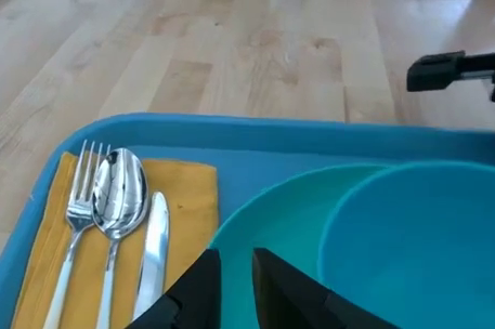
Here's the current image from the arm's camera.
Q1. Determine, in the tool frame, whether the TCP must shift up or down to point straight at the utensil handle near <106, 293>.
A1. down

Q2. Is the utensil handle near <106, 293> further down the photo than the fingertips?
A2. yes

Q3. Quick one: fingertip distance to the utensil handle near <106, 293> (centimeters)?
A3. 13.0 cm

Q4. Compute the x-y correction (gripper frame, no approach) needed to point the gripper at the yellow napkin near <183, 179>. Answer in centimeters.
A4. left 2.3 cm, down 2.1 cm

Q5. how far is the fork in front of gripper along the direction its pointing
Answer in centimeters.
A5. 13.0 cm

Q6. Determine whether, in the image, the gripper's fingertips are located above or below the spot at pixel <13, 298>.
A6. above

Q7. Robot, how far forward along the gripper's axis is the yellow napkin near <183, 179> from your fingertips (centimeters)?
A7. 15.7 cm

